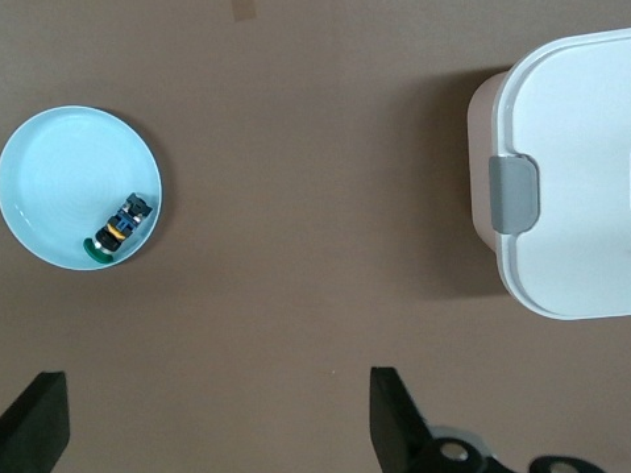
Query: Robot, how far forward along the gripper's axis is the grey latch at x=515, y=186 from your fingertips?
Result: 25.1 centimetres.
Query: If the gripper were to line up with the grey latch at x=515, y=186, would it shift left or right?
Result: Right.
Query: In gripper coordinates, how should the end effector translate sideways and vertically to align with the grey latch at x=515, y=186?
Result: 22.1 centimetres to the right; 3.9 centimetres up.
